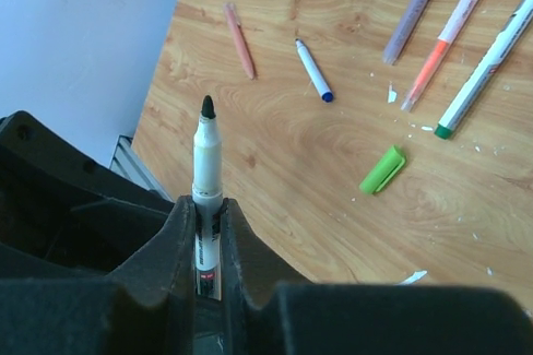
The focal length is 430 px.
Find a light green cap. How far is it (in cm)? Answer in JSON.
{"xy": [392, 161], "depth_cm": 30.5}
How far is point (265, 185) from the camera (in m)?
0.433
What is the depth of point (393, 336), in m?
0.032
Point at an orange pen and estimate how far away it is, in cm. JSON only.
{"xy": [450, 35], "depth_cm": 28.6}
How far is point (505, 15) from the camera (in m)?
0.265
